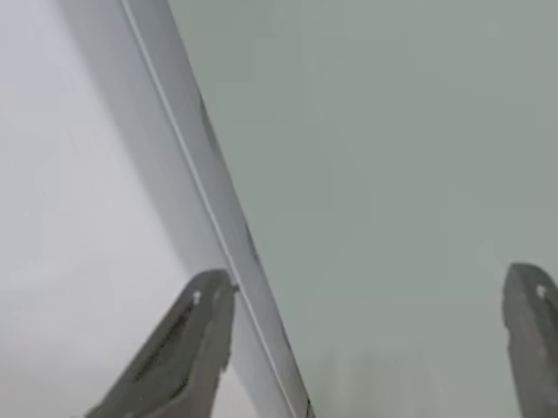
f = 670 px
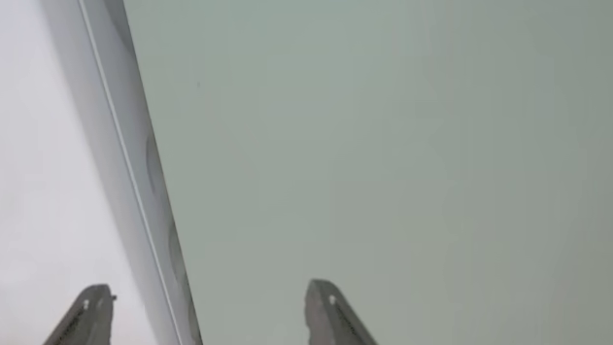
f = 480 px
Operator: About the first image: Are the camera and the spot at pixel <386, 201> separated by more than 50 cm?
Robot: nope
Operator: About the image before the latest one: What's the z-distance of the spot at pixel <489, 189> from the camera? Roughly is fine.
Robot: 30 cm
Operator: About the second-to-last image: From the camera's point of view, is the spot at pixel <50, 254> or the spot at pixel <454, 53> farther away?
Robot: the spot at pixel <50, 254>
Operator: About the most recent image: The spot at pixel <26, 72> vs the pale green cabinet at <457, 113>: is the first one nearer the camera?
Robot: yep
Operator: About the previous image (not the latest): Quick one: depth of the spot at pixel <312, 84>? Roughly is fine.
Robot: 27 cm
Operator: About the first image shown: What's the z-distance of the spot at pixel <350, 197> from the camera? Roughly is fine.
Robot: 31 cm
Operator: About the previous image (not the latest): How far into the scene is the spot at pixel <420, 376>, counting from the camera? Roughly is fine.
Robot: 40 cm
